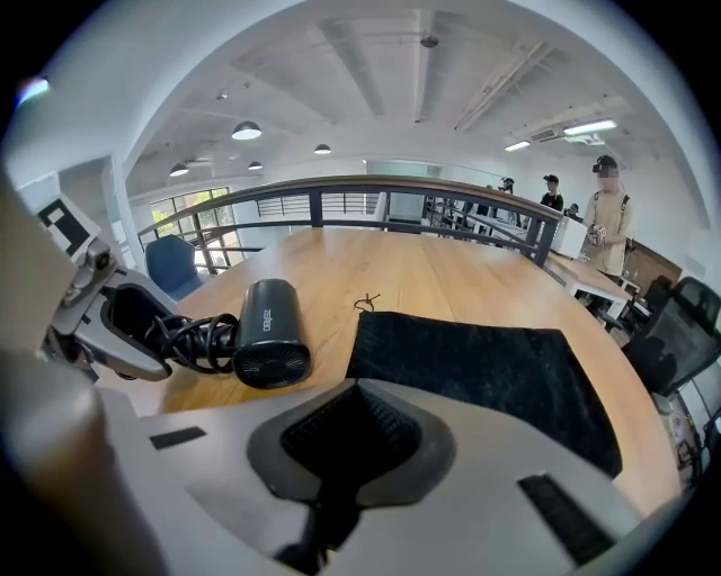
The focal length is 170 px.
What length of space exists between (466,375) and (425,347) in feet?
0.180

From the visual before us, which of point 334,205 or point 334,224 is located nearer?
point 334,224

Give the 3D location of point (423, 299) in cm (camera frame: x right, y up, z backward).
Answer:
(10.8, -0.9, -27.7)

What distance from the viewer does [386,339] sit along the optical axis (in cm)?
19.2

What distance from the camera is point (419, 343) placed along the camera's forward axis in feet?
0.607

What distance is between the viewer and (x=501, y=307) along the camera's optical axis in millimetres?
256

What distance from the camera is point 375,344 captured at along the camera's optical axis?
0.186 m

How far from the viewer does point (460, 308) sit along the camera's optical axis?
0.256m

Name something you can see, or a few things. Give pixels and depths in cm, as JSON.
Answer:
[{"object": "bag", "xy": [473, 367], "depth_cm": 15.7}, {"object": "dryer", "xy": [270, 333], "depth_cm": 13.5}]

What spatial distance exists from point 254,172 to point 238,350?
7884 mm

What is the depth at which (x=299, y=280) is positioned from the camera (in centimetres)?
32.8

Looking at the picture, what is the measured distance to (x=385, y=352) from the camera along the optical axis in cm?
17.7

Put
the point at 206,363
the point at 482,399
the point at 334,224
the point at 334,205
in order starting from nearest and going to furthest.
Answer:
the point at 482,399 → the point at 206,363 → the point at 334,224 → the point at 334,205

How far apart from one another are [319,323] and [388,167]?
7.040 m

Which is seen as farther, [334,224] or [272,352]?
[334,224]

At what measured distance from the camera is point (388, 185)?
26.73 inches

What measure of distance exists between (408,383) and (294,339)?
11.4cm

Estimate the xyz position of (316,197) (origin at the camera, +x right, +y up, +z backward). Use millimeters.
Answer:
(-229, 516, -811)
